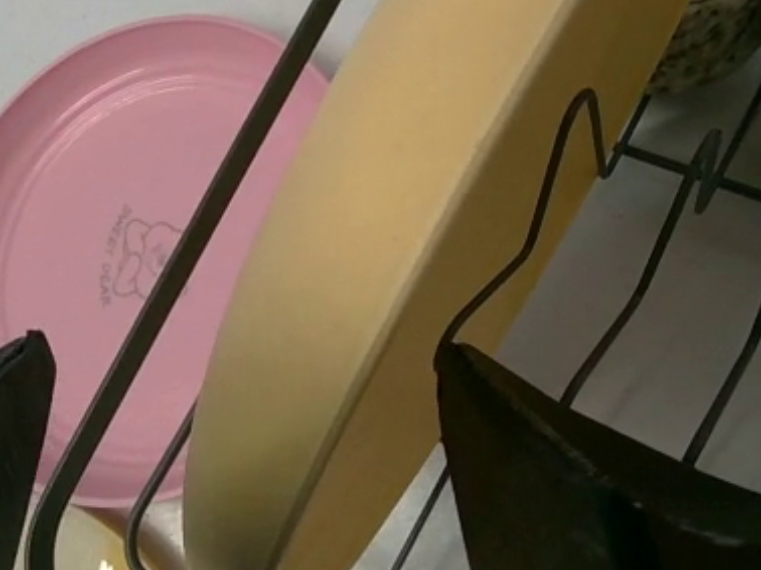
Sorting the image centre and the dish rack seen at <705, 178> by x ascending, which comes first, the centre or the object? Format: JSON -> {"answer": "the centre"}
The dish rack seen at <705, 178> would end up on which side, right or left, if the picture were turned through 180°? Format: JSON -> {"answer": "left"}
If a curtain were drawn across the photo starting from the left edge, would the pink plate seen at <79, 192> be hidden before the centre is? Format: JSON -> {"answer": "yes"}
